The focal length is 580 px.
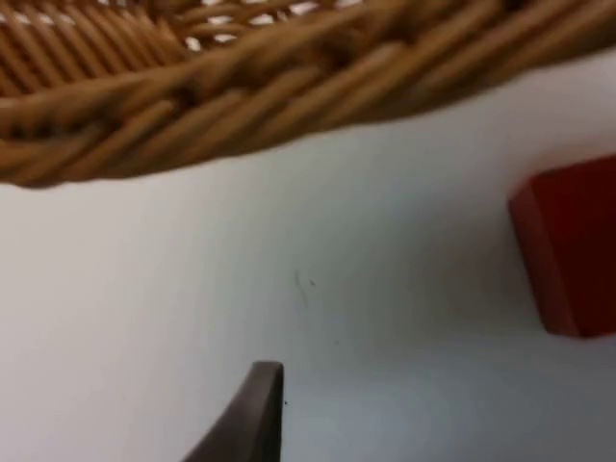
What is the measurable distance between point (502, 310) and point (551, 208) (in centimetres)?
6.0

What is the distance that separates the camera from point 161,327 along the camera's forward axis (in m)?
0.24

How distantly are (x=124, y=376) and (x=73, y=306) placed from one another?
3.8 centimetres

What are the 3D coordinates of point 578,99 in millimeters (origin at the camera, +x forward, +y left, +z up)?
(227, -104, 57)

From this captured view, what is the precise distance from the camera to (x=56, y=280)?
252mm

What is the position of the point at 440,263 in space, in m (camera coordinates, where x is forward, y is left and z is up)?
(0.228, -0.052, -0.006)

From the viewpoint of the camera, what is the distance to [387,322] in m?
0.23

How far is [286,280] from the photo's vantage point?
23.6 cm

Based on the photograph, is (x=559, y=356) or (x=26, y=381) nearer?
(x=559, y=356)

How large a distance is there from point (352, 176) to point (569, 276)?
0.313ft

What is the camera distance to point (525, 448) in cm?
21.4

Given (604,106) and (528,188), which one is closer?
(528,188)

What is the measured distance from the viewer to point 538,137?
0.748ft

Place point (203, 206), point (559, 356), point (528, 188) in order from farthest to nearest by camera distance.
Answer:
point (203, 206) > point (559, 356) > point (528, 188)

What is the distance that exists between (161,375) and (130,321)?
0.085ft

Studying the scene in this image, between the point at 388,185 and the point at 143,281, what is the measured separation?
0.356 ft

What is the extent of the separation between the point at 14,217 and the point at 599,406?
0.25 m

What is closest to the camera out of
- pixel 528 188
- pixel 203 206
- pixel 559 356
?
pixel 528 188

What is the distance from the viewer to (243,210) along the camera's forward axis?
243 mm

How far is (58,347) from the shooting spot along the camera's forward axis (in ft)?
0.81

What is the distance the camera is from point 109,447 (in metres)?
0.24

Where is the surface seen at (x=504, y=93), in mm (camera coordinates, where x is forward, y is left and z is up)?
(232, -78, 60)

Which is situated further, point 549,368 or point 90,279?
point 90,279
